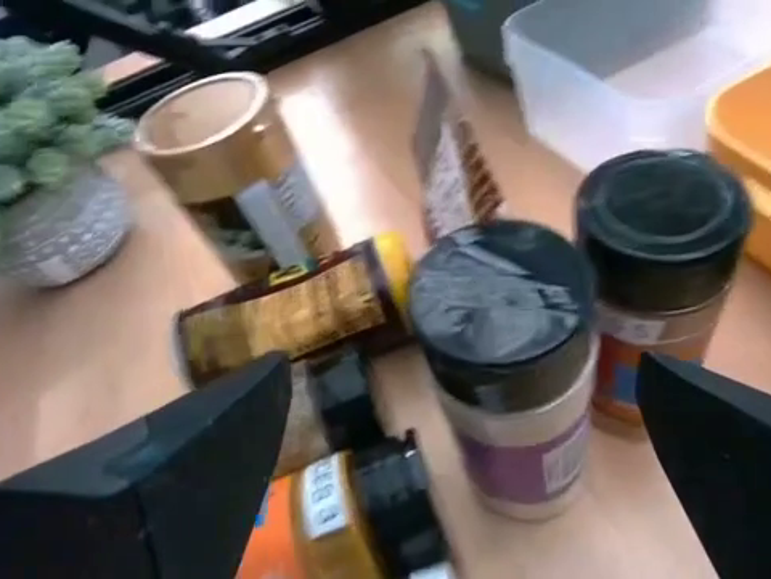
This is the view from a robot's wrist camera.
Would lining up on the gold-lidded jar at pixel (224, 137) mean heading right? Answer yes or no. No
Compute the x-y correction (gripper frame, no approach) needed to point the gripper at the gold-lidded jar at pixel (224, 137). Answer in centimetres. 8.6 centimetres left, 4.1 centimetres up
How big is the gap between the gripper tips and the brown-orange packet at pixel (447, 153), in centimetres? 9.9 centimetres
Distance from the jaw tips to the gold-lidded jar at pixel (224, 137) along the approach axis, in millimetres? 110 millimetres
